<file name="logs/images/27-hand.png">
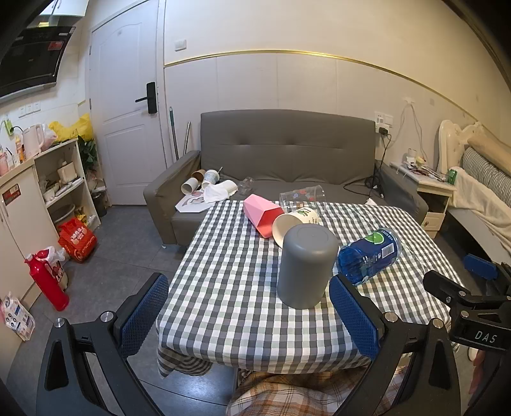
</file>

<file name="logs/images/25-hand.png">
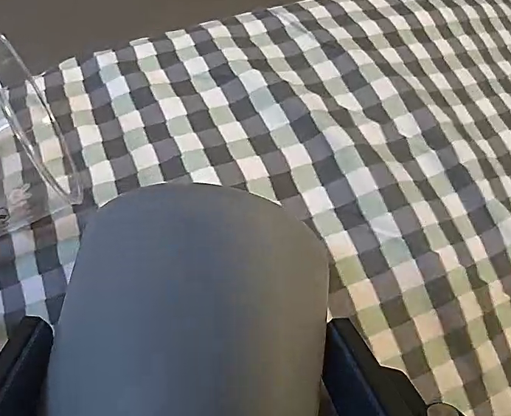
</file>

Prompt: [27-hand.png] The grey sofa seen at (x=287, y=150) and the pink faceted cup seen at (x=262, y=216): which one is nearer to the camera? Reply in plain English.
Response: Between the grey sofa seen at (x=287, y=150) and the pink faceted cup seen at (x=262, y=216), the lens is nearest to the pink faceted cup.

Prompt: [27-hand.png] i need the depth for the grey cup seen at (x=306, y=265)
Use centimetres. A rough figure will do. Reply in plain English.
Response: Relative to the camera, the grey cup seen at (x=306, y=265) sits at a depth of 21 cm.

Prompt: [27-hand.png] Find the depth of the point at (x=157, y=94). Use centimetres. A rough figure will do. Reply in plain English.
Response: The depth of the point at (x=157, y=94) is 113 cm.

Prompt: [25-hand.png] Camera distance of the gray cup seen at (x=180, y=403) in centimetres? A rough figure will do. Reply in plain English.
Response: The gray cup seen at (x=180, y=403) lies at roughly 8 cm from the camera.

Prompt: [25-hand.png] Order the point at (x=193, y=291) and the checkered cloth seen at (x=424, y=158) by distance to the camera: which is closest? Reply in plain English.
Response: Out of the point at (x=193, y=291) and the checkered cloth seen at (x=424, y=158), closest to the camera is the point at (x=193, y=291).

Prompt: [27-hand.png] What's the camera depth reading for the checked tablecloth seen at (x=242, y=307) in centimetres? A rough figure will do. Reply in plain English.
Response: From where the picture was taken, the checked tablecloth seen at (x=242, y=307) is about 25 cm away.

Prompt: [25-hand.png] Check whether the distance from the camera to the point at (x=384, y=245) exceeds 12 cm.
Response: Yes.

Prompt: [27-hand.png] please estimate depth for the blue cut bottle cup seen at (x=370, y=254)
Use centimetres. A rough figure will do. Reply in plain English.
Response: From the lens, the blue cut bottle cup seen at (x=370, y=254) is about 24 cm away.

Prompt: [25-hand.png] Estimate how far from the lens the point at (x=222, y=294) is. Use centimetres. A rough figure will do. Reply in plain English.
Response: The point at (x=222, y=294) has a depth from the camera of 9 cm.

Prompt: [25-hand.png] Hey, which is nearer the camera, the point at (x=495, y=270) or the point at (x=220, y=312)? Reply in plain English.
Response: In the comparison between the point at (x=495, y=270) and the point at (x=220, y=312), the closer to the camera is the point at (x=220, y=312).

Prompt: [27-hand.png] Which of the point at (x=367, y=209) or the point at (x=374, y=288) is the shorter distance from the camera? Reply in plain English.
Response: Of the two, the point at (x=367, y=209) and the point at (x=374, y=288), the one nearest the camera is the point at (x=374, y=288).

